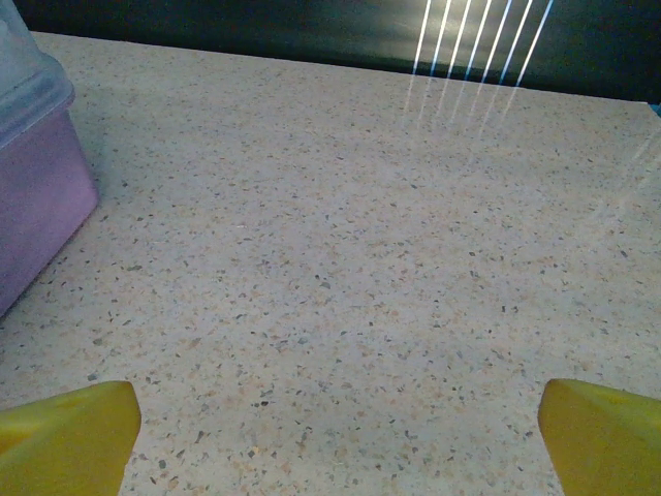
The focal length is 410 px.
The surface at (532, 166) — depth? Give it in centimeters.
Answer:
30.8 centimeters
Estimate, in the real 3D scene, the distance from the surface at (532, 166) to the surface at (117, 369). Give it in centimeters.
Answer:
30.4 centimeters
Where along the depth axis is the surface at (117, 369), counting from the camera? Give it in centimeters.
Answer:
17.5 centimeters
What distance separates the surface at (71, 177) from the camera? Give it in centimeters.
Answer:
21.1 centimeters
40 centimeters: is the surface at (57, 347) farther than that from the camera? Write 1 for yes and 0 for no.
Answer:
0
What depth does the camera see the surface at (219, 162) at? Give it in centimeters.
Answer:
28.1 centimeters
